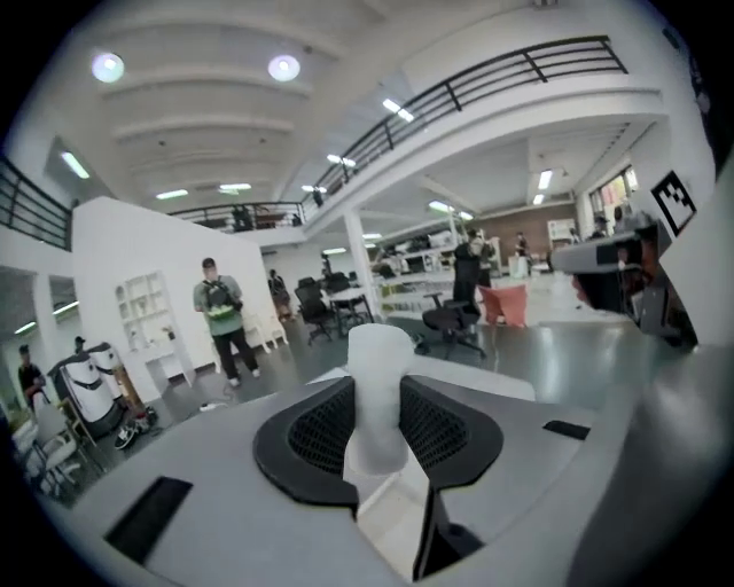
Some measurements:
[INFO] extra camera distance the spot at pixel (406, 250) compared to the spot at pixel (461, 147): 4 feet
[INFO] the spot at pixel (311, 140) depth (from camera): 12 feet
[INFO] depth reading for the spot at pixel (249, 287): 9 feet
